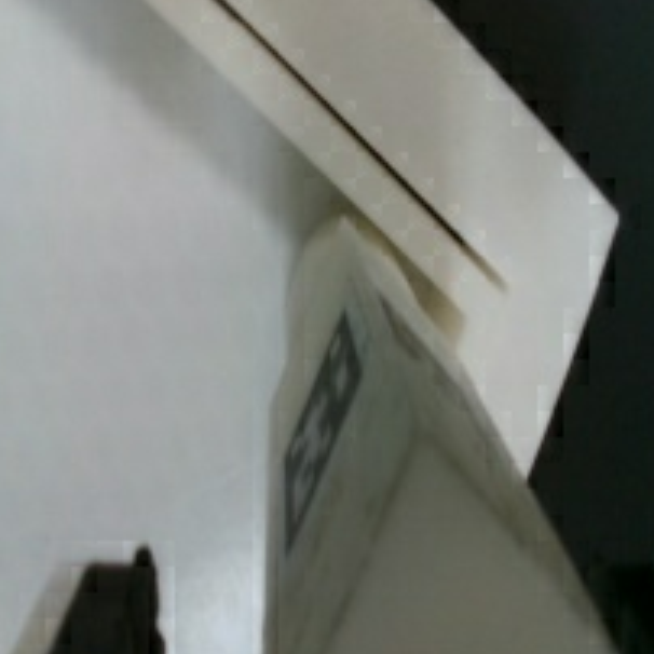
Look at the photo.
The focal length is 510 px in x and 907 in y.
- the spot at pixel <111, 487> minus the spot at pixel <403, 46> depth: 4.1 cm
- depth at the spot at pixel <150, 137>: 13.3 cm
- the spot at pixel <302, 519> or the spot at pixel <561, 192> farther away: The spot at pixel <561, 192>
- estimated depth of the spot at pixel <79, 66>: 12.9 cm
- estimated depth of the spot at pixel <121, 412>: 14.5 cm
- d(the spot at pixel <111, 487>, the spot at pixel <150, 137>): 5.8 cm
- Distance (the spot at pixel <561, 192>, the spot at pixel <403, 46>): 4.2 cm
